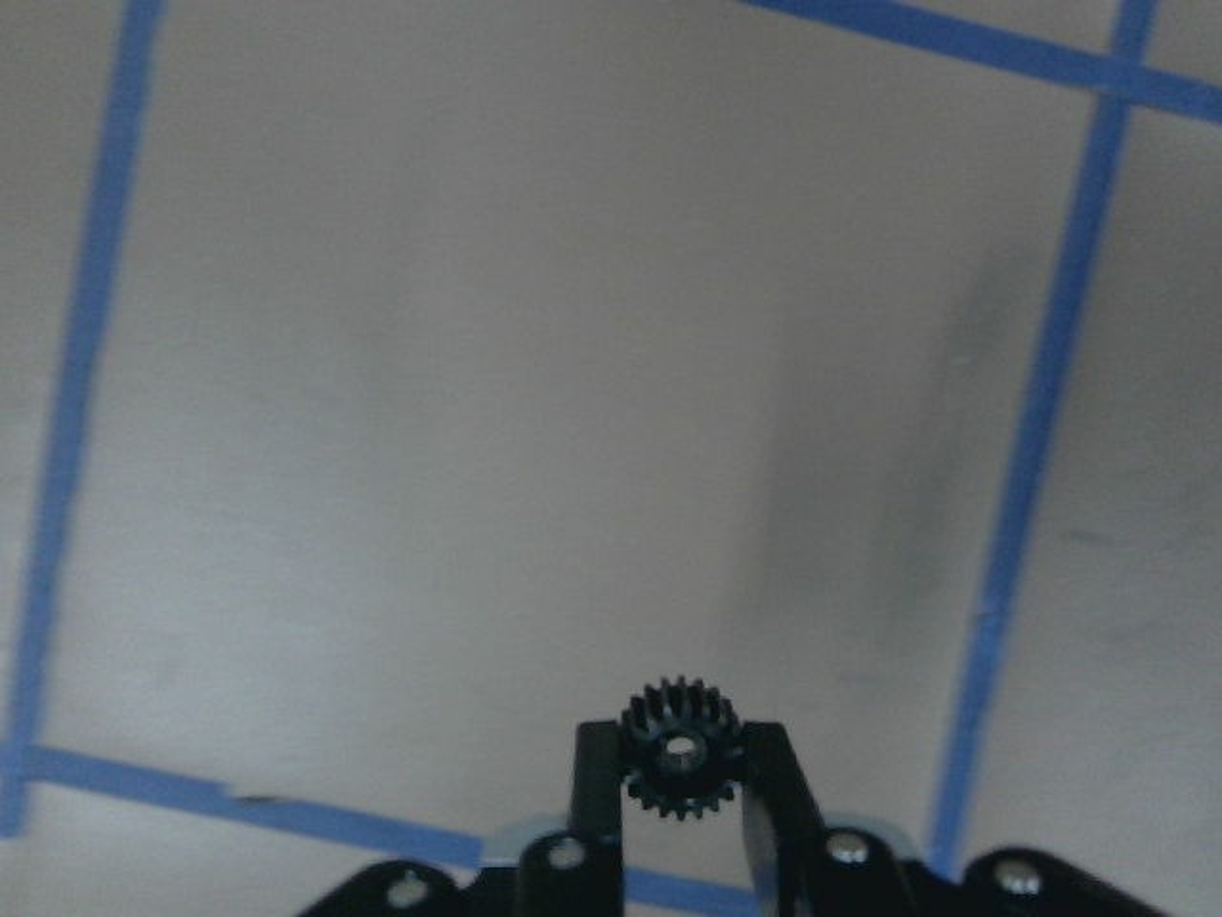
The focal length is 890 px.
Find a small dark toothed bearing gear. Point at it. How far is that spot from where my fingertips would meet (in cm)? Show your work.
Where the fingertips would meet: at (680, 778), depth: about 16.0 cm
Small dark toothed bearing gear: at (680, 730), depth: about 14.6 cm
Forward = object depth - fingertip depth = 14.6 - 16.0 = -1.4 cm
Right of the fingertips: about -0.1 cm
Down from the fingertips: about -1.3 cm
Distance = sqrt(forward^2 + right^2 + down^2) = sqrt((-1.4)^2 + (-0.1)^2 + (-1.3)^2) = 1.9 cm
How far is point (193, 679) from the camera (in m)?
0.232
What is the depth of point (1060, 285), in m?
0.231
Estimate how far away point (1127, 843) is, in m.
0.244
